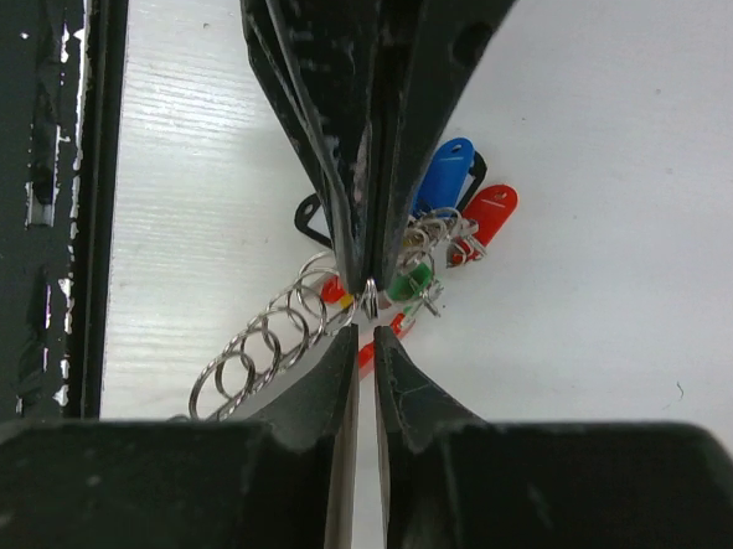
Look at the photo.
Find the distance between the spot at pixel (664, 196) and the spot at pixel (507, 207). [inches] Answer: 3.9 inches
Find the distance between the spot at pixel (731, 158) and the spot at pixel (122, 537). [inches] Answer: 13.1 inches
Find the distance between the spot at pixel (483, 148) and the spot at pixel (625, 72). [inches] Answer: 3.6 inches
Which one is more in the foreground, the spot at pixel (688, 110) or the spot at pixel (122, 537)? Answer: the spot at pixel (122, 537)
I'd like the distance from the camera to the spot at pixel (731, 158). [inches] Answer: 10.5 inches
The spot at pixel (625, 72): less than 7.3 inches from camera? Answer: no
